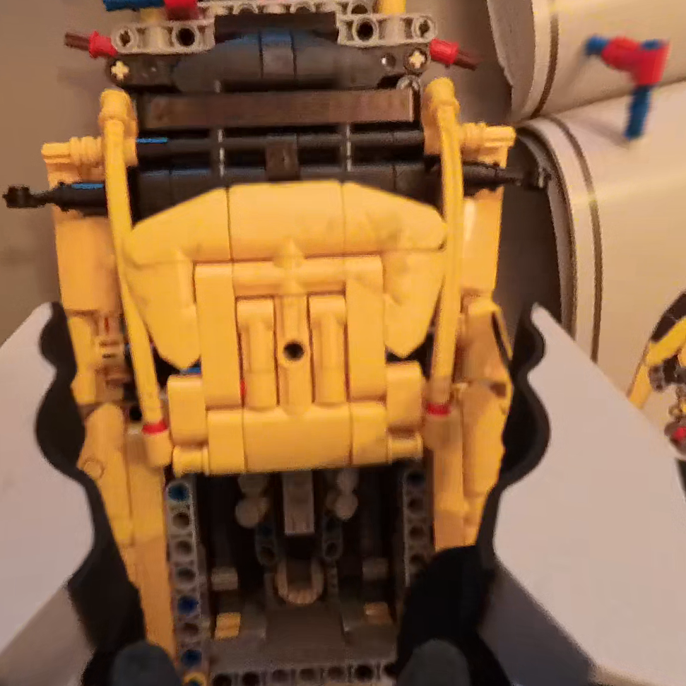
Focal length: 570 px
Is pixel 609,358 nearer the camera than pixel 92,196, or is it the reverse?
Answer:
pixel 92,196
Tell me the distance from the viewpoint to the car at 282,263. Use inches. Digits only.
Answer:
4.8
Are the camera and pixel 619,102 separated by more than 9 inches?
Answer:
no
Could you check if pixel 496,181 is closer to the camera than 10 inches?
Answer:
yes
Give the 3D distance separating pixel 81,552 and the car at 282,263. Use inches. Digits only.
Answer:
2.8
How far off is pixel 81,99 from whoever took this picture, in inches? Digits only.
Answer:
6.8
